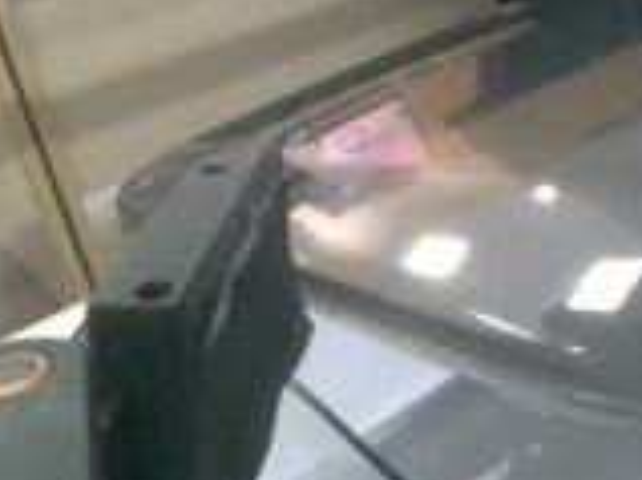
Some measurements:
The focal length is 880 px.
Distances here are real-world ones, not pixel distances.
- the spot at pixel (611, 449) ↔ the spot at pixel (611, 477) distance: 1.0 cm
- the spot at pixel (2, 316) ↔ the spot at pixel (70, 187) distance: 32.9 cm
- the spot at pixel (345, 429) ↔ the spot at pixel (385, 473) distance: 2.2 cm
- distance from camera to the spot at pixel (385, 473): 25.0 cm
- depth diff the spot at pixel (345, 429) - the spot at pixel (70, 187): -120.3 cm
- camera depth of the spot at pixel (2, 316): 165.6 cm
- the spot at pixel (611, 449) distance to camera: 23.8 cm
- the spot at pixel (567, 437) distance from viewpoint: 24.6 cm
